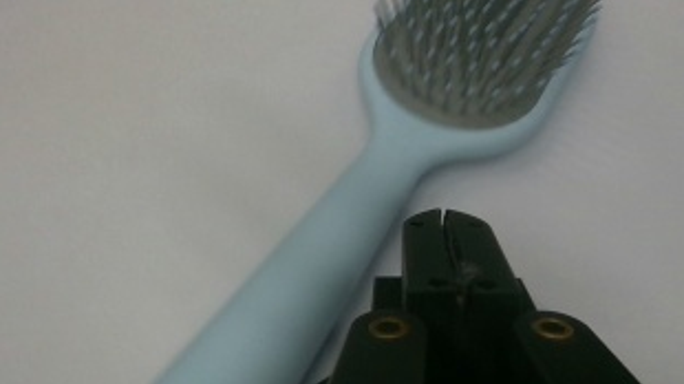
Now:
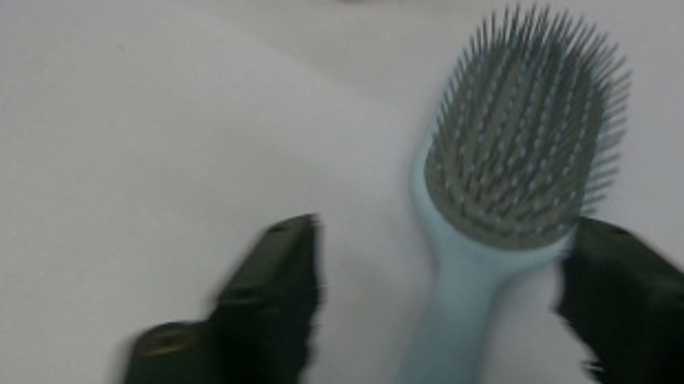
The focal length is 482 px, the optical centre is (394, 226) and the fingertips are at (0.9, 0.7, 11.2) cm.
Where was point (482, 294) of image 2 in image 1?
[408, 162]
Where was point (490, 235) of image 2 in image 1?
[433, 108]
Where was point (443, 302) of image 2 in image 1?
[368, 161]
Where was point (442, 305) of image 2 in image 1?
[366, 164]
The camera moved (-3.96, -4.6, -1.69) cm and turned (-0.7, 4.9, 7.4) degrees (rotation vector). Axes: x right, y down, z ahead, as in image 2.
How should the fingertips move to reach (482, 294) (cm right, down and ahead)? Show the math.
Same point in image 1: (408, 162)
Lens distortion: small
Corrected for the turn = (408, 162) rotated by (0.7, -4.9, -7.4) degrees = (358, 157)
Shift in y = 157 - 294 = -137 px
Pixels from centre = 157 - 226 = -69 px
Depth = (focal length · move down - pixels from centre · move ahead) / shift = (482 · (-4.6) - (-69) · (-1.69)) / (-137) = (-2217.2 - 116.61) / (-137) = -2333.81 / (-137) = 17.0 cm
Right of the camera = (x - centre x) · depth / focal length = (482 - 394) · 17.0 / 482 = 3.1 cm
Down from the camera = (y - centre y) · depth / focal length = (294 - 226) · 17.0 / 482 = 2.4 cm
Offset = (right, down, depth) - fingertips = (3.1, 2.4, 17.0) - (0.9, 0.7, 11.2) = (2.2, 1.7, 5.8) cm
Between the fingers? no
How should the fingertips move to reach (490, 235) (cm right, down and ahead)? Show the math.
Same point in image 1: (433, 108)
Lens distortion: small
Corrected for the turn = (433, 108) rotated by (0.7, -4.9, -7.4) degrees = (376, 101)
Shift in y = 101 - 235 = -134 px
Pixels from centre = 101 - 226 = -125 px
Depth = (focal length · move down - pixels from centre · move ahead) / shift = (482 · (-4.6) - (-125) · (-1.69)) / (-134) = (-2217.2 - 211.25) / (-134) = -2428.45 / (-134) = 18.1 cm
Right of the camera = (x - centre x) · depth / focal length = (490 - 394) · 18.1 / 482 = 3.6 cm
Down from the camera = (y - centre y) · depth / focal length = (235 - 226) · 18.1 / 482 = 0.3 cm
Offset = (right, down, depth) - fingertips = (3.6, 0.3, 18.1) - (0.9, 0.7, 11.2) = (2.7, -0.4, 6.9) cm
Between the fingers? no
